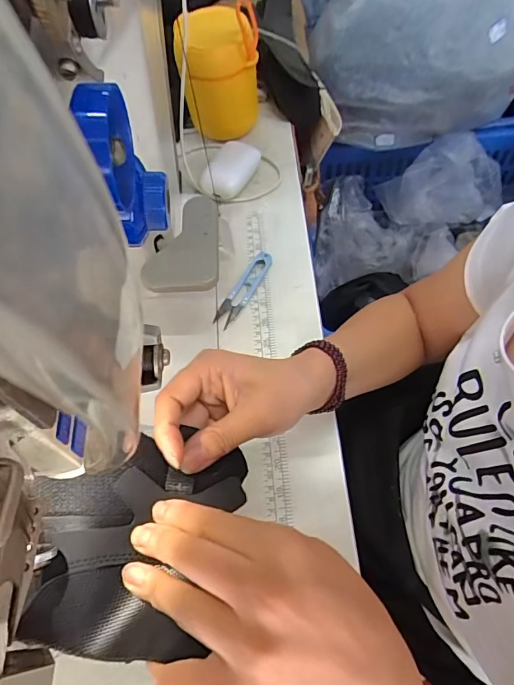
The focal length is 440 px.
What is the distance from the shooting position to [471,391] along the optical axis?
1.018ft

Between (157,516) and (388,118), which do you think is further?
(388,118)

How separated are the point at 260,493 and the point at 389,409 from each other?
173mm

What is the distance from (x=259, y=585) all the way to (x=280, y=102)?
620 millimetres

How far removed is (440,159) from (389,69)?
181 millimetres

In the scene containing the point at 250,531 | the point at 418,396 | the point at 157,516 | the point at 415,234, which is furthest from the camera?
the point at 415,234

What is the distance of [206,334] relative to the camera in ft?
1.548

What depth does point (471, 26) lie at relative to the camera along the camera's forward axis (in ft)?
2.032

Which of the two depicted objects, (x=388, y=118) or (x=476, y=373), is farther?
(x=388, y=118)

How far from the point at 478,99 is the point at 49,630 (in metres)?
0.839

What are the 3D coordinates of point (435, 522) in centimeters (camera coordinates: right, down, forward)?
(14.0, 14.1, 34.5)

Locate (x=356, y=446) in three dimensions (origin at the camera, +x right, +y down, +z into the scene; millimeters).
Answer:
(105, 110, 464)

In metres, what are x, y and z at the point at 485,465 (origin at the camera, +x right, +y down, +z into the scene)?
(0.157, 0.085, 0.304)

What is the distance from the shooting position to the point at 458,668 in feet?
1.342

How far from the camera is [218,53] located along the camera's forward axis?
0.493m

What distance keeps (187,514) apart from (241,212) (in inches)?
16.33

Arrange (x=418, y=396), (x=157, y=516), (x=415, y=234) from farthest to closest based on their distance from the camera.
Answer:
(x=415, y=234)
(x=418, y=396)
(x=157, y=516)

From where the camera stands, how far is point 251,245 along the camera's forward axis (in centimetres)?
52.3

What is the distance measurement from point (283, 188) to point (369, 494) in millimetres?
378

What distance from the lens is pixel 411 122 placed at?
72.1 centimetres

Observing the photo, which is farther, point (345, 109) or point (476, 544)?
point (345, 109)

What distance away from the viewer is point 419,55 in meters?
0.633

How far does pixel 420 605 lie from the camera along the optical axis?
41.8 centimetres
